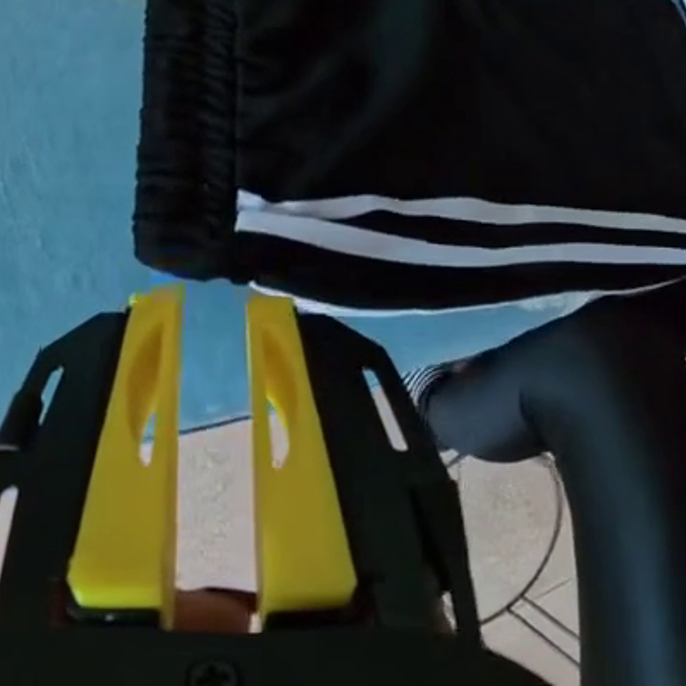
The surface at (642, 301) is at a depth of 36.2cm.
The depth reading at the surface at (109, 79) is 21.7cm.
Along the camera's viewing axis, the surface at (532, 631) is 103.9cm out.
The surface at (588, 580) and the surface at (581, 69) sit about 38.2cm from each other.
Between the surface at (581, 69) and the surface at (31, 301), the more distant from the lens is the surface at (581, 69).
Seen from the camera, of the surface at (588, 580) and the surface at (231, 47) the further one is the surface at (588, 580).
